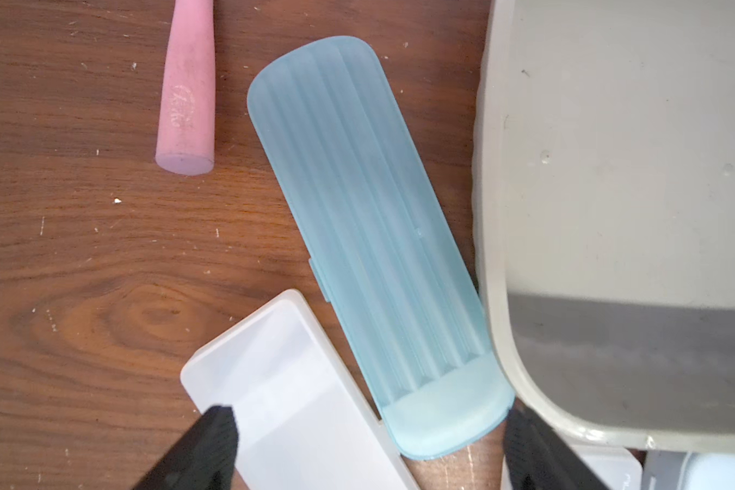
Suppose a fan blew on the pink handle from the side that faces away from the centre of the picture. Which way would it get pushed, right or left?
right
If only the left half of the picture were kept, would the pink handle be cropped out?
no
